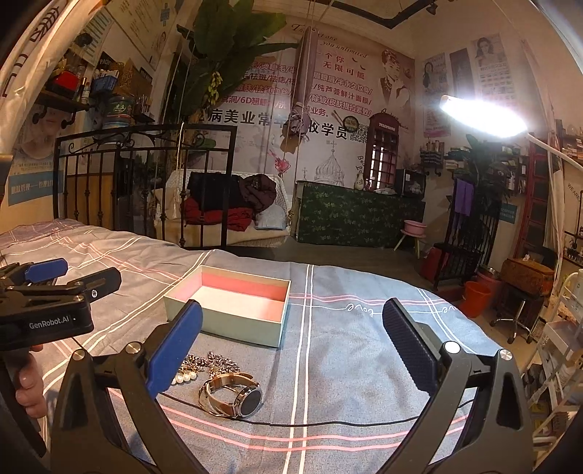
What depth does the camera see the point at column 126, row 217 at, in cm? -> 144.8
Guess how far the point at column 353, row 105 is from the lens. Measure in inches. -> 111.0
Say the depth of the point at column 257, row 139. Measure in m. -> 2.700
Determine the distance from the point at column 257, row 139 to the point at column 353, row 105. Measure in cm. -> 152.2
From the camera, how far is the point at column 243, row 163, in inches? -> 108.1
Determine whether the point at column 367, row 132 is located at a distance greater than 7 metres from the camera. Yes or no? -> No
